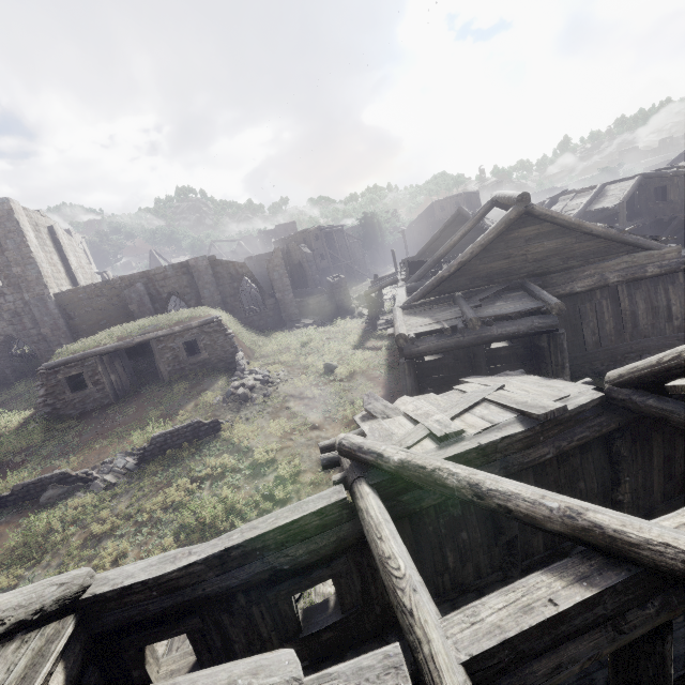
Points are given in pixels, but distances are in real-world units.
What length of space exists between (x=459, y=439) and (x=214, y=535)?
25.3 ft

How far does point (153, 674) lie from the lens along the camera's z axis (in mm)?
5461

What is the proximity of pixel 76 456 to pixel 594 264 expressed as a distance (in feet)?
67.8

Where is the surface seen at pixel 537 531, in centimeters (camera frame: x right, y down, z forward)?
(364, 352, 638)

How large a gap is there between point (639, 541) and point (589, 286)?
34.6ft

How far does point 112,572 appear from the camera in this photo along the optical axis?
201 inches

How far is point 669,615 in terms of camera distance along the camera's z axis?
3.30 meters

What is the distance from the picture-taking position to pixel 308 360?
1811 cm

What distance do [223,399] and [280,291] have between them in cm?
1362

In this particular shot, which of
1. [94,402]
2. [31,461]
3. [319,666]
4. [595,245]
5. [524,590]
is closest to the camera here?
[524,590]

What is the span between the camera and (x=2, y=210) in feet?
68.1

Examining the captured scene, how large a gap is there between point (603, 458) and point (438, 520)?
3275 millimetres

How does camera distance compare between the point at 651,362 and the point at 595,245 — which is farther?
the point at 595,245

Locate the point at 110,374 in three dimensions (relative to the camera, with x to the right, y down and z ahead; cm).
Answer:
(-1168, 159, 1727)

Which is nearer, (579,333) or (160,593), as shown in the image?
(160,593)

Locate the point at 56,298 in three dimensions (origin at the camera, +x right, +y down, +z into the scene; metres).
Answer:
(-18.86, -2.93, 22.56)

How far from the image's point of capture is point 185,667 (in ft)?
18.5

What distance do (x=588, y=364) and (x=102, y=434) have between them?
64.9ft

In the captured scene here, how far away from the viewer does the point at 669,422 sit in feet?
16.5

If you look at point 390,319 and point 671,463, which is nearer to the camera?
point 671,463

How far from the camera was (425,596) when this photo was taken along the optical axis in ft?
11.4

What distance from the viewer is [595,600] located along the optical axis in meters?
3.13

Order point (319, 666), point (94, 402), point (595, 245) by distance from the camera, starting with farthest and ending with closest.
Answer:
point (94, 402) > point (595, 245) > point (319, 666)
